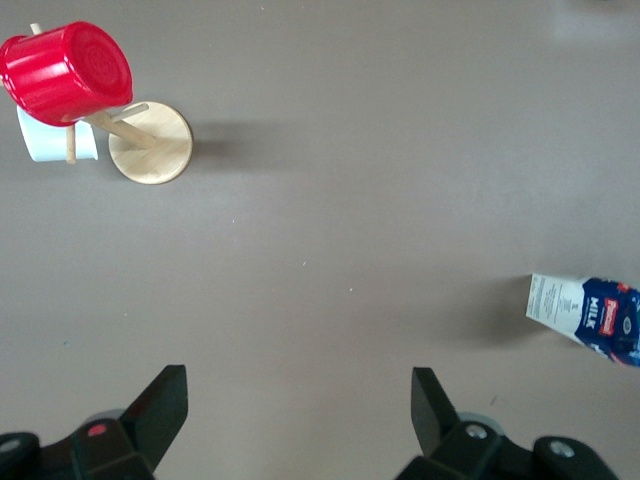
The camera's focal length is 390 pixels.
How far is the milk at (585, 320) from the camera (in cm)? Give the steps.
Physical span ~ 8.9 cm
Opposite edges: (581, 344), (593, 278)
Span in pixels = sqrt((593 - 581)**2 + (344 - 278)**2) = 67 px
Distance = focal length * physical span / span in pixels = 390 * 8.9 / 67 = 51.8 cm
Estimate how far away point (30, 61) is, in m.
0.299
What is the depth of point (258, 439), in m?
0.635
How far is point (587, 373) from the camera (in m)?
0.637
